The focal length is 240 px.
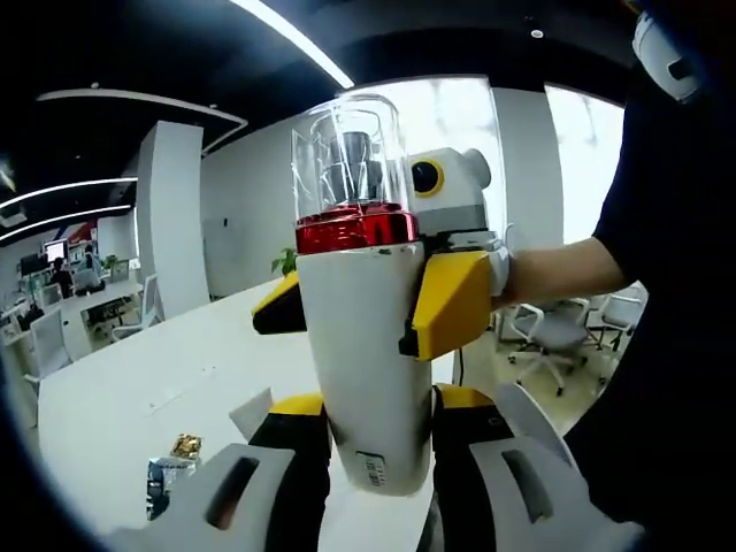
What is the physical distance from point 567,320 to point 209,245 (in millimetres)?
4456

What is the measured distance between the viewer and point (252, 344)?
0.690m

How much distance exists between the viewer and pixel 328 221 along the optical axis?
0.065m

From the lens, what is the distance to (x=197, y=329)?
0.765 m

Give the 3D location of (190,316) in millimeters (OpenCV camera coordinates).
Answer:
(-848, 190, 888)

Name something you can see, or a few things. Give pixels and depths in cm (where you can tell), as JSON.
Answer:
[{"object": "white desk", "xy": [150, 381]}, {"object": "white pump bottle", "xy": [368, 346], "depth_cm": 6.7}, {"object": "small packet", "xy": [173, 466]}]

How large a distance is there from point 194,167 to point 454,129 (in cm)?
305.0

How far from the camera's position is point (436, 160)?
154 mm

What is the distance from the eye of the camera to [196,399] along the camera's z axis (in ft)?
1.308

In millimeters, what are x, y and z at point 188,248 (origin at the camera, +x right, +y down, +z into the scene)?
(-2243, -328, 2322)

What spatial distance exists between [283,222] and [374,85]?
1957 mm

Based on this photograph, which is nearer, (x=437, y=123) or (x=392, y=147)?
(x=392, y=147)

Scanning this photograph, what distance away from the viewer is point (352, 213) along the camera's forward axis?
0.213 ft

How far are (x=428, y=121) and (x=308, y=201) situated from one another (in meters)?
2.599

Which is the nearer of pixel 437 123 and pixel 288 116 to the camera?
pixel 437 123

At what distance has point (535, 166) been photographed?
1830 mm

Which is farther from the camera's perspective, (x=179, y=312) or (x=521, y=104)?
(x=179, y=312)

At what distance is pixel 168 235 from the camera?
2.039 meters
